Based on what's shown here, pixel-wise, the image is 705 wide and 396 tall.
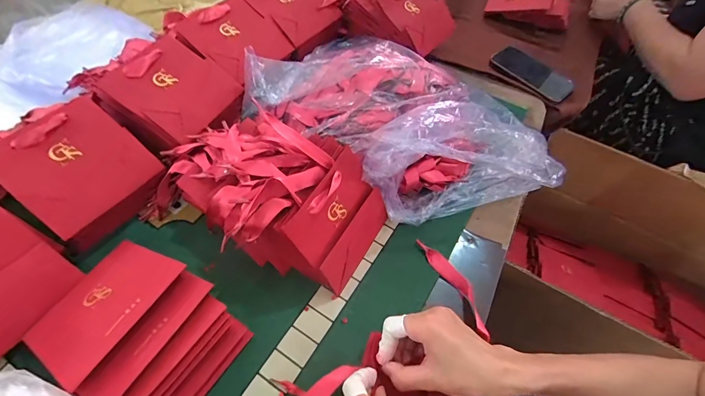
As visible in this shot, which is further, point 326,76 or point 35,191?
point 326,76

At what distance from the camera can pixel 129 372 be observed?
326mm

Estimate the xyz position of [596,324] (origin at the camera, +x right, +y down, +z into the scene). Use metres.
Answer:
(0.376, 0.195, 0.532)

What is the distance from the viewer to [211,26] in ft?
1.880

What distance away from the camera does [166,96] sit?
49.6 cm

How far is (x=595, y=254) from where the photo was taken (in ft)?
2.800

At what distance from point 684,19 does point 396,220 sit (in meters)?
0.734

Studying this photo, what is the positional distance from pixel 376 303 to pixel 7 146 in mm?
482

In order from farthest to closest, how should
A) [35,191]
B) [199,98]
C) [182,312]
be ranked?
[199,98]
[35,191]
[182,312]

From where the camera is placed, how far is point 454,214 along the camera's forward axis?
51.1cm

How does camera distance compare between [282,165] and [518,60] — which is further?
[518,60]

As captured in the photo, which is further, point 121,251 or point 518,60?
point 518,60

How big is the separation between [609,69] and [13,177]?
109.8 centimetres

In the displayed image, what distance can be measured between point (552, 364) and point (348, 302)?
0.749 ft

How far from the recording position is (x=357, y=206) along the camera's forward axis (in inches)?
17.76

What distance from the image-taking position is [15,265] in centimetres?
38.4

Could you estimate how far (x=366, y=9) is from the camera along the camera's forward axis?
64.3cm

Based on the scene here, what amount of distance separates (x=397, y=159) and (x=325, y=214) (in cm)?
10.8

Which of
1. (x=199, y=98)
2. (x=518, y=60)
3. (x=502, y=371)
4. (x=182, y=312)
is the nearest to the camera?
(x=502, y=371)

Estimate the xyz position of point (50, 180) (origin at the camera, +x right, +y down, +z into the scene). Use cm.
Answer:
(-36.3, -2.1, 41.5)

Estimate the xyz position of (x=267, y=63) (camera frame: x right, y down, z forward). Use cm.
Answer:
(-12.7, -20.0, 51.6)

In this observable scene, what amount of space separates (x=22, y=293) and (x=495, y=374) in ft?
1.652

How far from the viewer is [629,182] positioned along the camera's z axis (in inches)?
30.04
